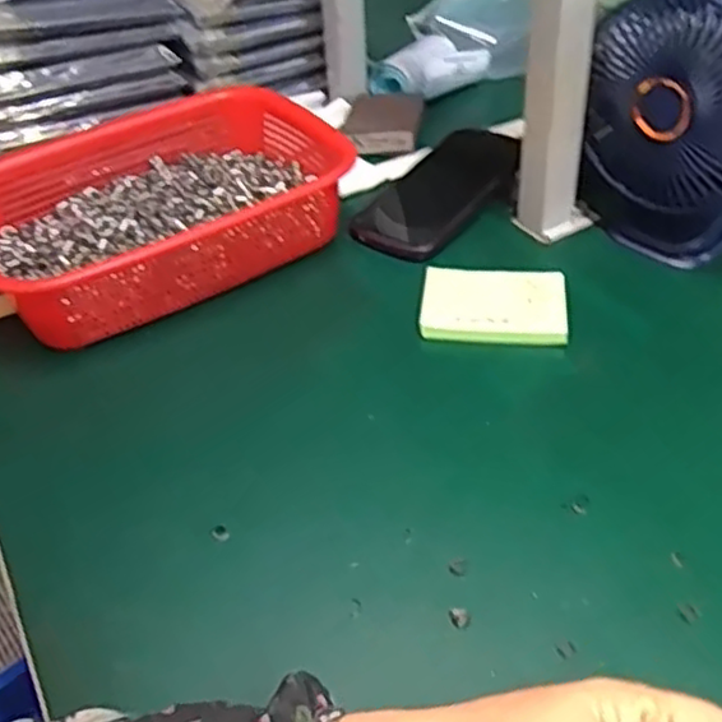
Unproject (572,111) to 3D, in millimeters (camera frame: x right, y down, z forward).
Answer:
(152, -181, 581)

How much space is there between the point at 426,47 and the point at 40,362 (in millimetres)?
553

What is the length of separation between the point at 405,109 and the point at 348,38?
9.9 centimetres

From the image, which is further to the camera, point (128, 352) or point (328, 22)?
point (328, 22)

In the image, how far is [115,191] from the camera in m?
0.645

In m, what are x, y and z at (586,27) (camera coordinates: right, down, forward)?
(0.154, -0.229, 0.547)

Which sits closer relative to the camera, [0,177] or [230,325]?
[230,325]

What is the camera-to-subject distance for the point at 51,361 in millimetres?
569

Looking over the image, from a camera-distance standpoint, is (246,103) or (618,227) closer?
(618,227)

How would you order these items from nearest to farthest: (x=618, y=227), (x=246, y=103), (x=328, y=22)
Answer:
(x=618, y=227) < (x=246, y=103) < (x=328, y=22)

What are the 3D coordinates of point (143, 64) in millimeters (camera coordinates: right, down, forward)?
(-208, -284, 755)

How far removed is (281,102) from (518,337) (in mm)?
323

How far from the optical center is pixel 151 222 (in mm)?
630

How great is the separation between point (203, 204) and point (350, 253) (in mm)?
122

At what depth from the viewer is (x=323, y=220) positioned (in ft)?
2.051

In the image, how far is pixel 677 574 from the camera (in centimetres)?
41.0

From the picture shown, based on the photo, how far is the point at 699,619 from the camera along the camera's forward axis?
15.52 inches

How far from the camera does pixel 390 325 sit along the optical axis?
56.5 centimetres

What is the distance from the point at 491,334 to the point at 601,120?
0.606 ft

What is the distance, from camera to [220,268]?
586 millimetres

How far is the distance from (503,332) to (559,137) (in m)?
0.158

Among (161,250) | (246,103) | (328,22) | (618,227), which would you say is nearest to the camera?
(161,250)

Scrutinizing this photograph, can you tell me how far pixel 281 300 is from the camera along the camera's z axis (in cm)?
59.7
